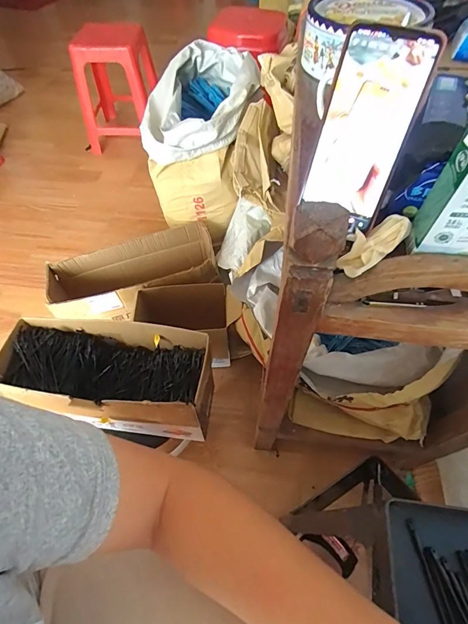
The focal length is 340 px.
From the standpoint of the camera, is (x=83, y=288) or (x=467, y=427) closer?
(x=467, y=427)

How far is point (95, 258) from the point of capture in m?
1.051

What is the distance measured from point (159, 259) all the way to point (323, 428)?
0.751m

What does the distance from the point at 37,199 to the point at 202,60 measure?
102.3 centimetres

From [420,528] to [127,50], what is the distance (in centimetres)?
196.3

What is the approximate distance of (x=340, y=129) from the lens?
31.9 cm

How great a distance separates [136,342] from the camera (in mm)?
714

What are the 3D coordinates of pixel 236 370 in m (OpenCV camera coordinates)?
(0.006, 0.180, 1.063)

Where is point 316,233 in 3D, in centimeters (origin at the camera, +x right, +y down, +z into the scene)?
(6.6, -6.3, 27.4)

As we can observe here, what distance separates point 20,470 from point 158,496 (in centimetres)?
11.8

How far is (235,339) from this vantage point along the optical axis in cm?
108.8

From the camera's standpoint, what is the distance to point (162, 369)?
67.3 cm

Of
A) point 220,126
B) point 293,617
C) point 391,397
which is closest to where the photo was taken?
point 293,617

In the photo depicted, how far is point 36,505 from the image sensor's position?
0.184 meters

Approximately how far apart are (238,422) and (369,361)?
0.517 m

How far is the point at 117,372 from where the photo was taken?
695 millimetres

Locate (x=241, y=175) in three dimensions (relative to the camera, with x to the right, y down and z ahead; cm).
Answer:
(1.8, -34.3, 86.2)

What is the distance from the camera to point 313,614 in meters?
0.199

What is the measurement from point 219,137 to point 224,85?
43.8cm

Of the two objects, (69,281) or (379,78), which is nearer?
(379,78)

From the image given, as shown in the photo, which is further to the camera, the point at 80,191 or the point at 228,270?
the point at 80,191

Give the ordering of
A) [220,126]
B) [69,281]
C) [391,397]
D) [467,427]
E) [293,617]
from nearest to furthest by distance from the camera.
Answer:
[293,617] → [391,397] → [467,427] → [220,126] → [69,281]

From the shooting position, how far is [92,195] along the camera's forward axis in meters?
1.586
